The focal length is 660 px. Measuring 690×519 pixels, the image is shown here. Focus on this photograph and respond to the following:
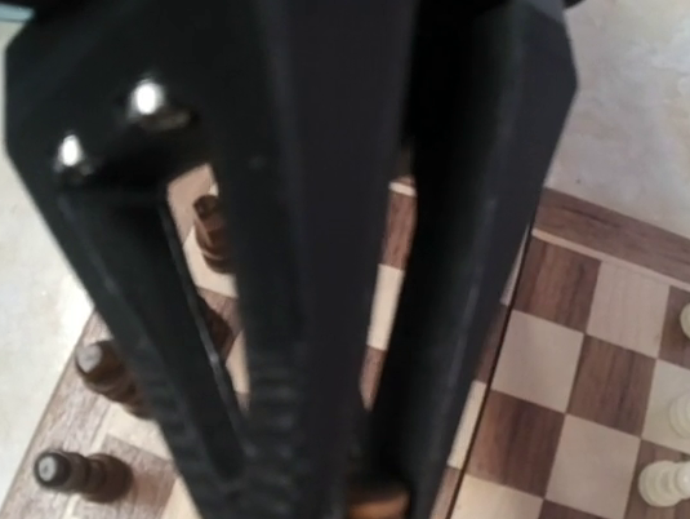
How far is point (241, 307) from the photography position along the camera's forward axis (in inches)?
2.65

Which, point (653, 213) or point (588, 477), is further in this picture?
point (653, 213)

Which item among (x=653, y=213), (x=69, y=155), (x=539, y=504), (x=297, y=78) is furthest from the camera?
(x=653, y=213)

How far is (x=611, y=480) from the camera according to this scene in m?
0.21

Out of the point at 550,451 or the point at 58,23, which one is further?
the point at 550,451

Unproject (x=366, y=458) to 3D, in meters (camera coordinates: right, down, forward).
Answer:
(0.003, 0.030, 0.096)

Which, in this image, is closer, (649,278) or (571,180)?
(649,278)

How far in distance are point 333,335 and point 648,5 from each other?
1.130 ft

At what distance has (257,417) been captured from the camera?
0.07 metres

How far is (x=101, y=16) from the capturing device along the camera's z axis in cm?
6.7

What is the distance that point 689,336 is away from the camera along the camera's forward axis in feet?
0.76

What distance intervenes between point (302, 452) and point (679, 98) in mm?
310

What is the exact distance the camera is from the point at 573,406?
0.728ft

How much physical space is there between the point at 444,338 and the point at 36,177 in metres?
0.06

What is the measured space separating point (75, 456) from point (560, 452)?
0.16m

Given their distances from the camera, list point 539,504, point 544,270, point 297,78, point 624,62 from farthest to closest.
point 624,62 > point 544,270 > point 539,504 > point 297,78

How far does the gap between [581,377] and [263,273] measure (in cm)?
19.1

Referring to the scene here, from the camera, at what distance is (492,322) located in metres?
0.09

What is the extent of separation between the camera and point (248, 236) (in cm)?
6.3

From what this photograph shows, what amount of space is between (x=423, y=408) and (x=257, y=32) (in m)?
0.06

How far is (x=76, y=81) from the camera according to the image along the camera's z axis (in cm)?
7.2

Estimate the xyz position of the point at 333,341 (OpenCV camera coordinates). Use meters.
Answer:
(-0.001, 0.008, 0.067)

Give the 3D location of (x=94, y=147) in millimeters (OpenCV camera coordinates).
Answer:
(-30, -14, 76)
